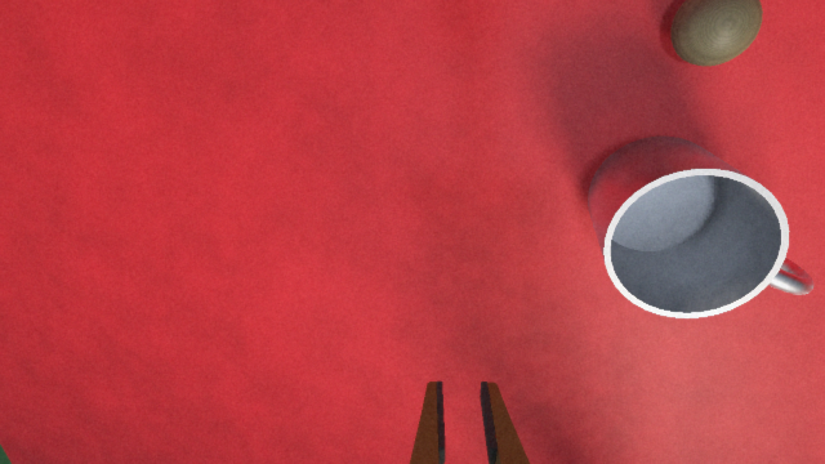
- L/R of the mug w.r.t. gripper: right
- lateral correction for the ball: right
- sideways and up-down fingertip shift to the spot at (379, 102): left: 4 cm, up: 1 cm
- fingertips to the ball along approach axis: 16 cm
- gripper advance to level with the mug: 17 cm
